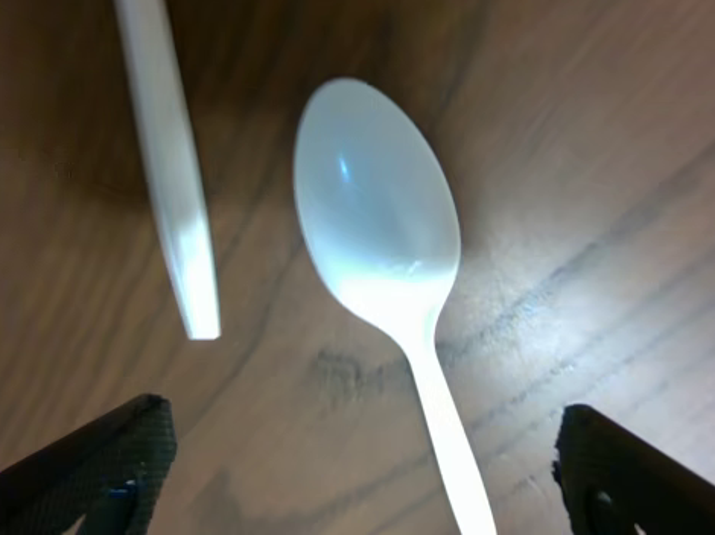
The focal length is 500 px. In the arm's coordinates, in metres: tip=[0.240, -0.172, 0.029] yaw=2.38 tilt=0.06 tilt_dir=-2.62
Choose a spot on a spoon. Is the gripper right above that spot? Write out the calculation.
Spoon: at (374, 205)
Going straight down, the gripper lands at: (359, 328)
Offset right in the picture ~ 0.004 m
Offset up in the picture ~ 0.036 m
Picture right, in the arm's axes = (cos(yaw), sin(yaw)) = (cos(2.38), sin(2.38)) = (-0.724, 0.690)
Picture up, in the arm's axes = (-sin(yaw), cos(yaw)) = (-0.690, -0.724)
Move = offset right * picture right + offset up * picture up = 0.004 * (-0.724, 0.690) + 0.036 * (-0.690, -0.724) = (-0.028, -0.023) m
New position = tip + move = (0.240, -0.172) + (-0.028, -0.023) = (0.212, -0.195) m
Length of the move = sqrt((-0.028)**2 + (-0.023)**2) = 0.036 m
Lined up (within 0.02 m)? 0.036 >= 0.02, so no
